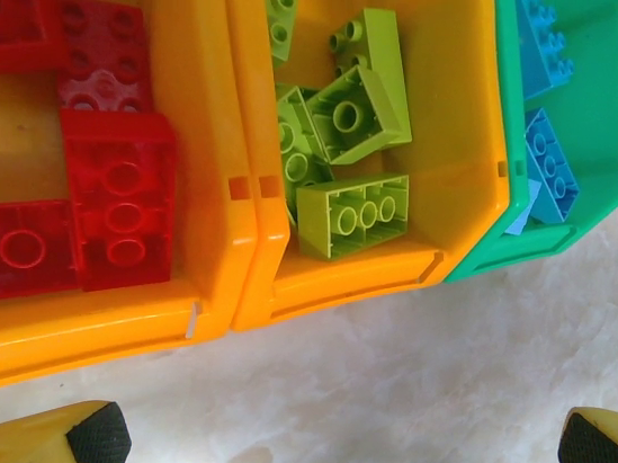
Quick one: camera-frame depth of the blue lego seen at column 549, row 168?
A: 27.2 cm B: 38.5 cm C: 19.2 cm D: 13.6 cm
A

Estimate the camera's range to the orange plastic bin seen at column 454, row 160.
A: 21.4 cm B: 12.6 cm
A

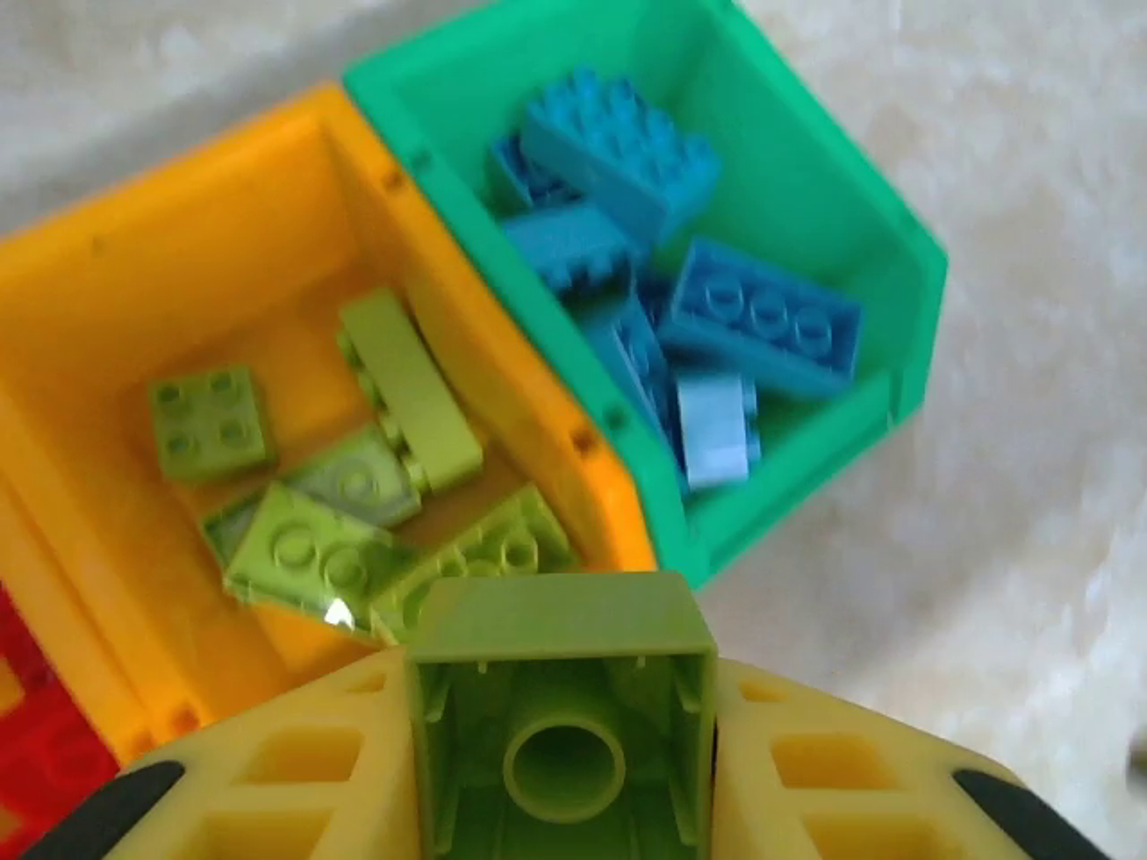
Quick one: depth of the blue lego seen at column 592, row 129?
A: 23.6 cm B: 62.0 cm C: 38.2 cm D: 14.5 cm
A

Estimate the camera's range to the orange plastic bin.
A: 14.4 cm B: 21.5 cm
B

